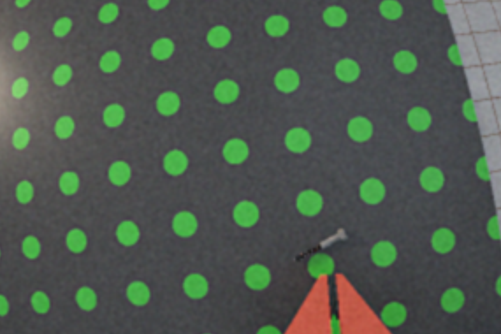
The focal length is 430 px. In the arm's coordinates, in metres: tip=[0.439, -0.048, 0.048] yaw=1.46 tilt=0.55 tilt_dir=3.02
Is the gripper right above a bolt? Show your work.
Bolt: at (322, 245)
Where the gripper would land: (326, 269)
Gap right in the image ≈ -0.002 m
Gap up in the image ≈ 0.011 m
Image right, in the arm's axes = (cos(yaw), sin(yaw)) = (cos(1.46), sin(1.46)) = (0.111, 0.994)
Image up, in the arm's axes = (-sin(yaw), cos(yaw)) = (-0.994, 0.111)
Move = gap right * image right + gap up * image up = -0.002 * (0.111, 0.994) + 0.011 * (-0.994, 0.111) = (-0.011, -0.001) m
Goal = tip + move = (0.439, -0.048) + (-0.011, -0.001) = (0.428, -0.049) m
Length of the move = sqrt((-0.011)^2 + (-0.001)^2) = 0.011 m
Lined up (within 0.02 m)? 0.011 < 0.02, so yes
